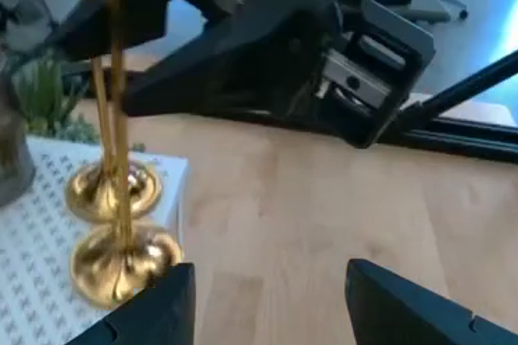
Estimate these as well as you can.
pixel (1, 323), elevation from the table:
136 millimeters.
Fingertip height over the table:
263 millimeters.
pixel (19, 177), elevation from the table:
150 millimeters.
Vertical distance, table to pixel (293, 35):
284 millimeters.
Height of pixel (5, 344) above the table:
136 millimeters.
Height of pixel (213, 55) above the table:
281 millimeters.
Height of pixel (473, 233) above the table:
0 millimeters.
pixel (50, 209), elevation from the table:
135 millimeters.
